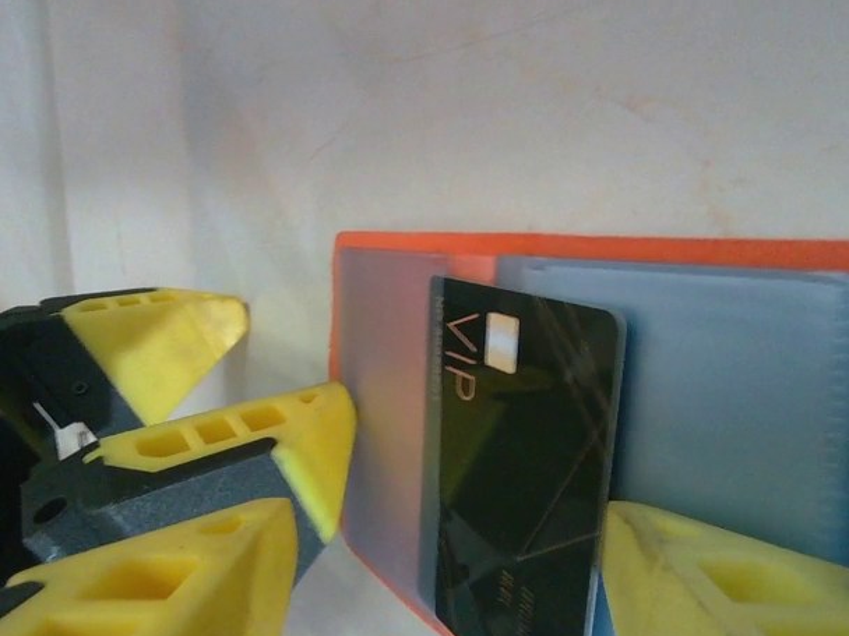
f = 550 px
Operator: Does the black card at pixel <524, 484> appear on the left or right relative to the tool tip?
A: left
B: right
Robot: B
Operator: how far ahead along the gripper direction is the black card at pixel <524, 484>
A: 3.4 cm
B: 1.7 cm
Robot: B
